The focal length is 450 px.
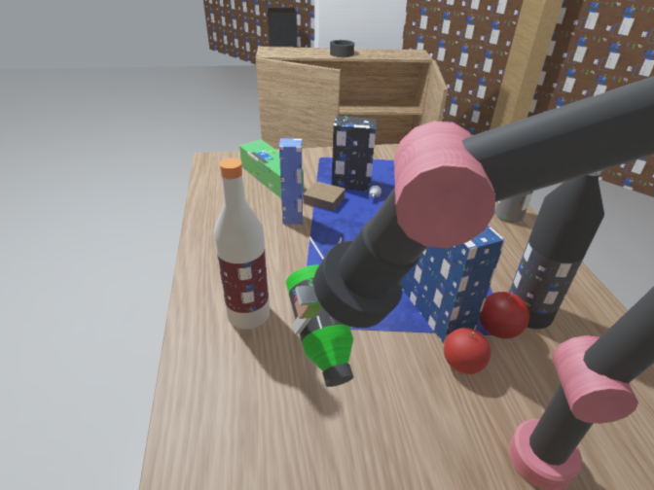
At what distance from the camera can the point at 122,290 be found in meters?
2.162

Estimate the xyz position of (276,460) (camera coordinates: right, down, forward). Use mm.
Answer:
(-67, 288, 601)

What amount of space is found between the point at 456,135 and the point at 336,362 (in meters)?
0.254

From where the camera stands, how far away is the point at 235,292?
727mm

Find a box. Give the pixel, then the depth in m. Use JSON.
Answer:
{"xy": [352, 152], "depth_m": 1.091}

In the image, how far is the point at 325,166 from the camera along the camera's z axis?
1.253m

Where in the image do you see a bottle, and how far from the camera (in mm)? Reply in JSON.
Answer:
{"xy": [558, 247], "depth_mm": 688}

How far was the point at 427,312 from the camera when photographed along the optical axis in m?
0.790

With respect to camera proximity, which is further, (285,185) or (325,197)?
(325,197)

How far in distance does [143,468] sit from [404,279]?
1.700 ft

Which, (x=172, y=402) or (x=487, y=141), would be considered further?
(x=172, y=402)

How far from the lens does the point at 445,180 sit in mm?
279

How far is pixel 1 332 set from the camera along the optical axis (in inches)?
76.57

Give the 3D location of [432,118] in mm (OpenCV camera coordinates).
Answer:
(444, -534, 1865)

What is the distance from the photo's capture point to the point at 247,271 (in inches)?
27.65

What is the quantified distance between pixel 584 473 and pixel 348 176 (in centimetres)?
77.9

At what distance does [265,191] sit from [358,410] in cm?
65.1

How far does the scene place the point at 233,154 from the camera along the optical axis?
1.302 meters
